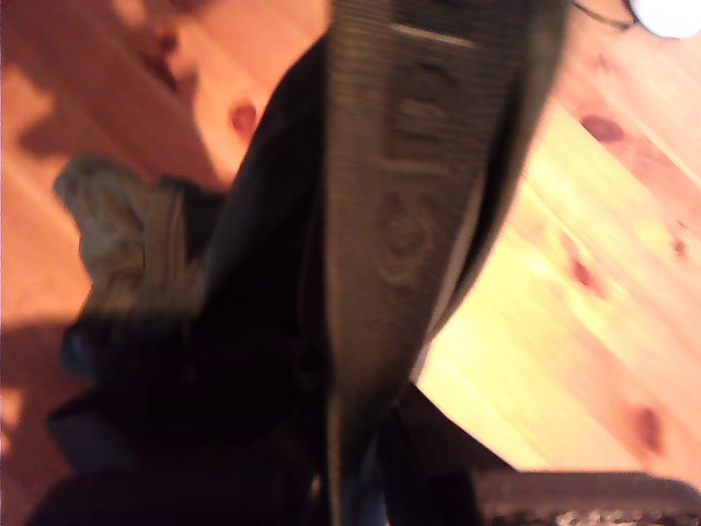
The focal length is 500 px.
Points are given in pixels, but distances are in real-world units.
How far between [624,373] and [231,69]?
1.095 ft

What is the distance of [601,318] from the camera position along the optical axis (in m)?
0.353

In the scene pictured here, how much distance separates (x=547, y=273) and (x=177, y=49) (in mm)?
287

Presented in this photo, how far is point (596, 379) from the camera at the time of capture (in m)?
0.335

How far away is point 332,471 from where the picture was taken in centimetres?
8.7

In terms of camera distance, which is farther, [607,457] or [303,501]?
[607,457]

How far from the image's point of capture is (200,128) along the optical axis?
0.997 ft

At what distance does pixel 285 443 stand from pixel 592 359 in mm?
308

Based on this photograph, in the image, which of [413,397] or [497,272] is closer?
[413,397]

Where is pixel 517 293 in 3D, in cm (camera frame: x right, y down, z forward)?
(10.9, 2.0, 33.8)

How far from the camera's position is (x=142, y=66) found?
1.003ft

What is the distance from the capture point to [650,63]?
46.8 cm

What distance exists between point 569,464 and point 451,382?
0.296ft

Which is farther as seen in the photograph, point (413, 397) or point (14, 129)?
point (14, 129)

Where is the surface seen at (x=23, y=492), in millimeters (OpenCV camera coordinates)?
(-147, 102, 220)

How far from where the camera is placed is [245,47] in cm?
33.4

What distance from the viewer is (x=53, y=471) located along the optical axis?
8.88 inches

